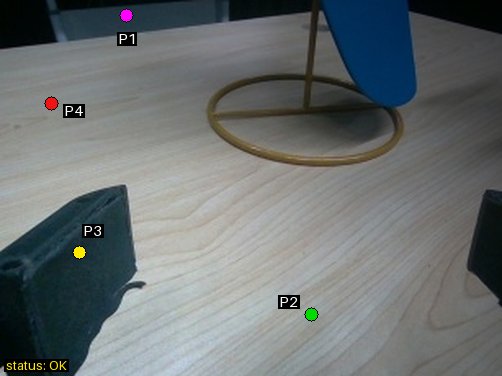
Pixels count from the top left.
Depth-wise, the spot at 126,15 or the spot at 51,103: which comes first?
The spot at 51,103.
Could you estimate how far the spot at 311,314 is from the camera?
14.6 centimeters.
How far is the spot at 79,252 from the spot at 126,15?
177.4 centimeters.
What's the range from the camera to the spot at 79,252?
7.1 centimeters.
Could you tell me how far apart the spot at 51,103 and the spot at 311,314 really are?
27.5 centimeters.
